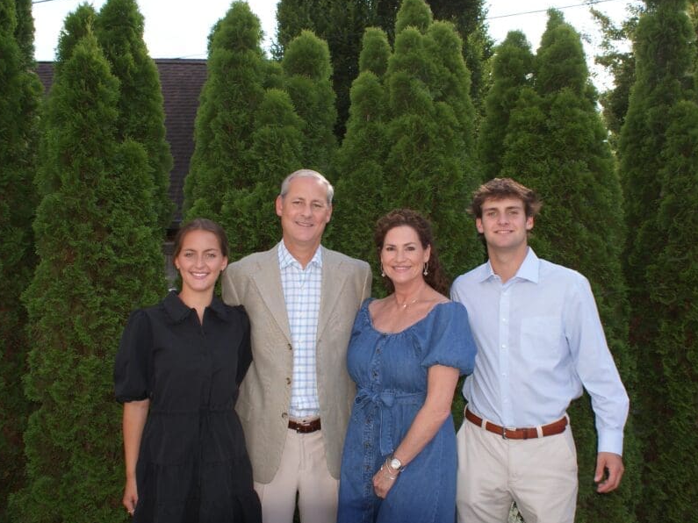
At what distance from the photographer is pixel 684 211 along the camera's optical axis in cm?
350

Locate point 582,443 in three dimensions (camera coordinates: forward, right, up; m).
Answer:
(3.31, 1.36, -1.06)

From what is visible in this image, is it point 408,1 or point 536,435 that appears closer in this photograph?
point 536,435

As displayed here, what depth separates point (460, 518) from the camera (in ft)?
8.13

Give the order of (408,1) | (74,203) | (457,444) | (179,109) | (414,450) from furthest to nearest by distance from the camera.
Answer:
(179,109) > (408,1) > (74,203) > (457,444) > (414,450)

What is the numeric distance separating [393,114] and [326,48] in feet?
2.72

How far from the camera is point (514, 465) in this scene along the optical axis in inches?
93.6

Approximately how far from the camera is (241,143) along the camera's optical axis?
347cm

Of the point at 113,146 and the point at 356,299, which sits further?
the point at 113,146

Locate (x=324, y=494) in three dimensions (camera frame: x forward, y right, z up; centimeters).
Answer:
(245, -11, -101)

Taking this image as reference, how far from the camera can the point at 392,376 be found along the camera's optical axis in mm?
2213

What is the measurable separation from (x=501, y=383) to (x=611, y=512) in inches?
62.8

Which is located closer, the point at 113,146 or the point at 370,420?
the point at 370,420

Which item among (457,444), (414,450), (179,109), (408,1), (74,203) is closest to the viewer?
(414,450)

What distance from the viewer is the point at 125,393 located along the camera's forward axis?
83.9 inches

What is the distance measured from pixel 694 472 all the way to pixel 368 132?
2.90 meters

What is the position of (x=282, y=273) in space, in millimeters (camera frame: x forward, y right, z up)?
(2582, -309, -54)

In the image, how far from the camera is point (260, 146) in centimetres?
341

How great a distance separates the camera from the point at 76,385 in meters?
3.11

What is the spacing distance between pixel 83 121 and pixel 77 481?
202 cm

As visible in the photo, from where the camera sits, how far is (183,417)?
7.12 ft

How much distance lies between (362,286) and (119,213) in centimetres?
152

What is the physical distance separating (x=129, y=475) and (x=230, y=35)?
2698 millimetres
